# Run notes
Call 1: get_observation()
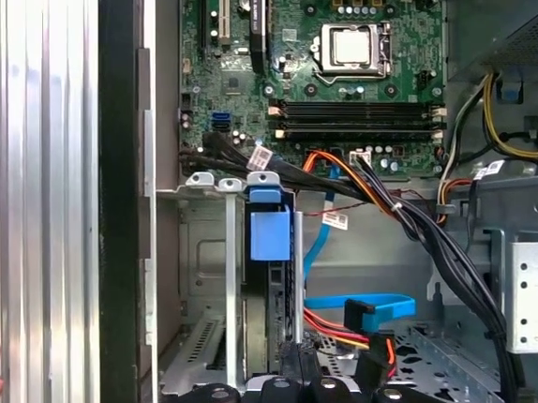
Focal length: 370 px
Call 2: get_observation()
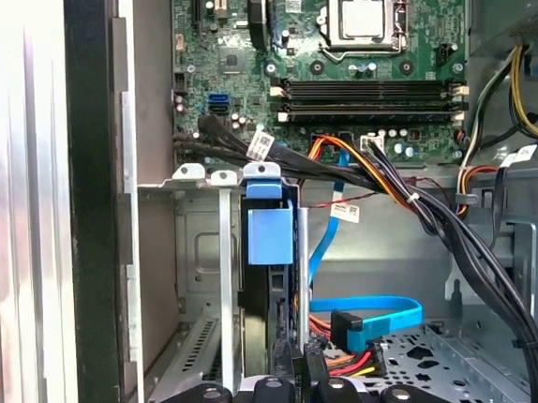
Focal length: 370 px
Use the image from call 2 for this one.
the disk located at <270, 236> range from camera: 17.4 cm
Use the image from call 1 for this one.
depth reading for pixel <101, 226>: 18.3 cm
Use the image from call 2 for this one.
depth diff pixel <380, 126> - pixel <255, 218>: 13.2 cm
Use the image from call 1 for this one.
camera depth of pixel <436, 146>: 34.4 cm
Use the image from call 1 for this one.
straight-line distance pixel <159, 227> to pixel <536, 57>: 33.3 cm
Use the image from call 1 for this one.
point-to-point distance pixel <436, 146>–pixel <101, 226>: 29.4 cm
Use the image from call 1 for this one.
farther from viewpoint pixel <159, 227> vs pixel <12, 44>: Pixel <12, 44>
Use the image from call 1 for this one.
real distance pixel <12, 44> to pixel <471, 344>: 49.8 cm
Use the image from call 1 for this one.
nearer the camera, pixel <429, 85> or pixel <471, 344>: Pixel <471, 344>
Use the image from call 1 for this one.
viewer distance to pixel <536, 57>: 30.2 cm
